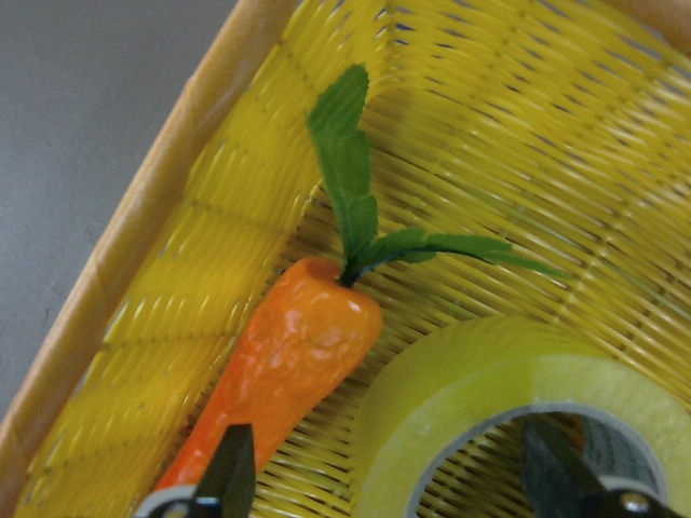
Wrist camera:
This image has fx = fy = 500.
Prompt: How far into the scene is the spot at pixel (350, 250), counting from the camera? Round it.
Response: 6 inches

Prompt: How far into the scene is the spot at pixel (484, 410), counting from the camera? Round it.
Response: 6 inches

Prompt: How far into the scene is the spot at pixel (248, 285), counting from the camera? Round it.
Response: 7 inches

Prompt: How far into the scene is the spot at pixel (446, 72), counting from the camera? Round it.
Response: 7 inches

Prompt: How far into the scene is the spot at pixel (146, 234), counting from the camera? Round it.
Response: 5 inches

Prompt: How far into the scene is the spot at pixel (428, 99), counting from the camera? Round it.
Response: 7 inches

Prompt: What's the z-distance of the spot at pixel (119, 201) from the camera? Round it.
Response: 8 inches

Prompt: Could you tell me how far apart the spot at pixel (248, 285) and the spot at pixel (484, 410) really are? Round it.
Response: 3 inches

